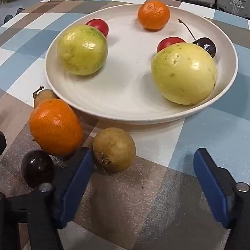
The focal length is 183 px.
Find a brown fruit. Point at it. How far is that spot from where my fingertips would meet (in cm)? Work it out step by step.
Where the fingertips would meet: pixel (145, 157), depth ~ 12.9 cm
Brown fruit: pixel (114, 149), depth ~ 10.7 cm
Ahead = object depth - fingertip depth = 10.7 - 12.9 = -2.2 cm
Right of the fingertips ~ -1.8 cm
Down from the fingertips ~ -1.1 cm
Total distance = sqrt(ahead**2 + right**2 + down**2) = sqrt((-2.2)**2 + (-1.8)**2 + (-1.1)**2) = 3.0 cm
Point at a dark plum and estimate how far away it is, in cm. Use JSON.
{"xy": [37, 168], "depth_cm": 9.9}
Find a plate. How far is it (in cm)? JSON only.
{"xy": [221, 91], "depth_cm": 13.2}
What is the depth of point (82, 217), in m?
0.101
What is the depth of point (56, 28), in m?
0.257
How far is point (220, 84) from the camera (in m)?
0.149
